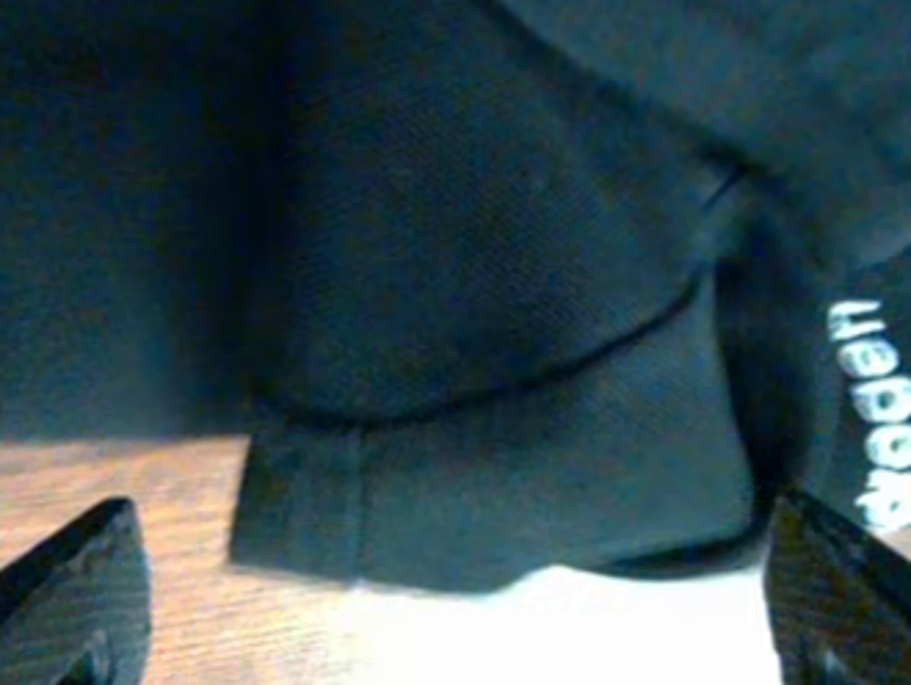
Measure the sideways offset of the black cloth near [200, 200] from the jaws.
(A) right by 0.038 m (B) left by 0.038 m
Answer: B
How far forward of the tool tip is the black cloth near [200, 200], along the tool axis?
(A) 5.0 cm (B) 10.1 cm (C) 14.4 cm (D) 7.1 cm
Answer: A
